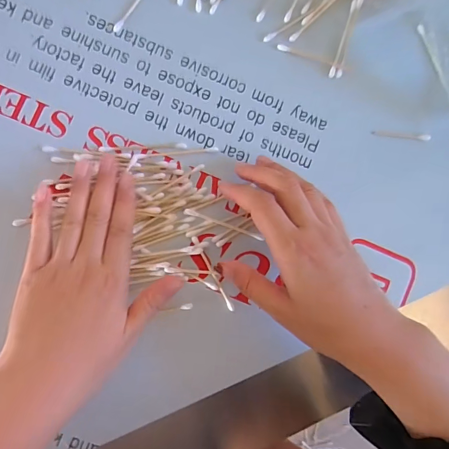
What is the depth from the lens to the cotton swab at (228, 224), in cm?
32.6
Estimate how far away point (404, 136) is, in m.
0.342
